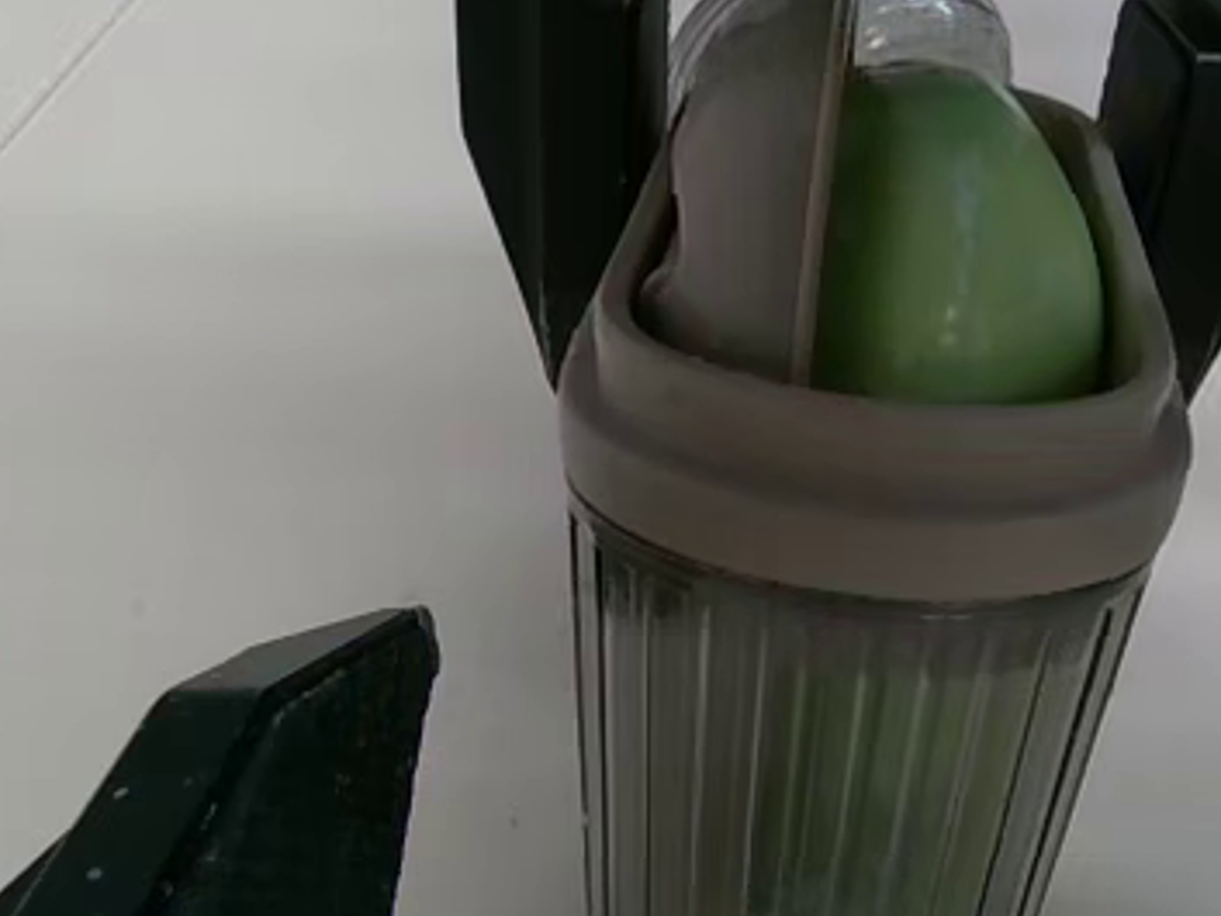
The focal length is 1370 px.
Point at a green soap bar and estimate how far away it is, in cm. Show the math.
Pixel: (959, 295)
Edge pixels: (955, 403), (982, 79)
Size in pixels = √((982 − 955)² + (403 − 79)²) = 325 px
True size ≈ 2.0 cm
Depth = focal length × true size / size in pixels = 1370 × 2.0 / 325 = 8.4 cm
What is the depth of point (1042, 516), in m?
0.08
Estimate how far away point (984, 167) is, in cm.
8.4
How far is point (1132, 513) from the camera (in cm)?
8.9
